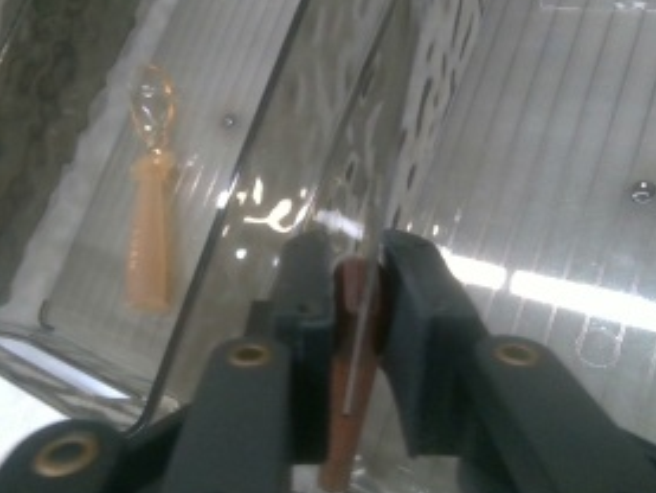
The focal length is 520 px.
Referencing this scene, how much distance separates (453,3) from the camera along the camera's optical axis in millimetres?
186

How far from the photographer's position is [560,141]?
0.19 metres

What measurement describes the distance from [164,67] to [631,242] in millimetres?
245

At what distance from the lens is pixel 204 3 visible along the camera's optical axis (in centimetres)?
29.1

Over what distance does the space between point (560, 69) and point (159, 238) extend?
0.611 ft

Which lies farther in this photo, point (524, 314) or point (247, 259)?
point (524, 314)

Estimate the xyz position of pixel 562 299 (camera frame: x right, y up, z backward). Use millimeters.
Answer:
(80, -18, -178)

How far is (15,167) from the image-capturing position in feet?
0.78

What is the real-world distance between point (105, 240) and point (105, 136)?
5.9cm

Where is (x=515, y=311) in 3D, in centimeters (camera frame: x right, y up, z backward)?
(6.5, -2.3, -18.2)

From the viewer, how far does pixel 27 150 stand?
241 millimetres

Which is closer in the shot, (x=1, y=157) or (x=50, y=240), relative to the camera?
(x=1, y=157)

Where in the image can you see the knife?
(351, 354)

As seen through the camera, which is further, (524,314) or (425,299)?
(524,314)

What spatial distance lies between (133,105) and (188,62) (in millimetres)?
39

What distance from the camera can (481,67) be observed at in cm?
21.4

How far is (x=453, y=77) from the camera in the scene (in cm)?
20.2

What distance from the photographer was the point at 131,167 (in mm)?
273
